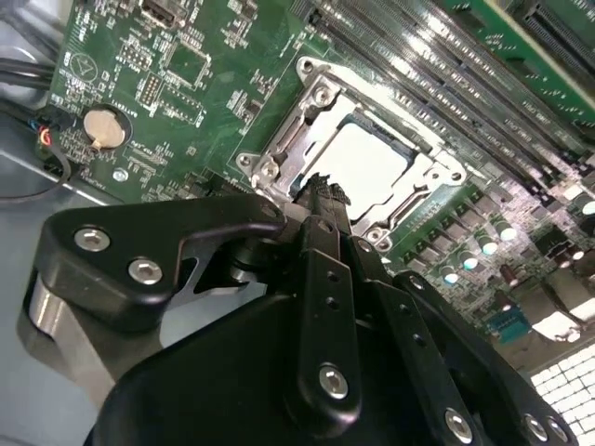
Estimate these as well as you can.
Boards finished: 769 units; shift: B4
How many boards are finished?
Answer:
769 units are finished.
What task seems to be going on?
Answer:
Working on a motherboard's CPU socket
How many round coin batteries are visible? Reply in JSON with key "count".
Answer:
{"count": 1}
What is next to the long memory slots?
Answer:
The CPU socket with its metal frame is next to the long memory slots.
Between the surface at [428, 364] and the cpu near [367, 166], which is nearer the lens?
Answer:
The surface at [428, 364].
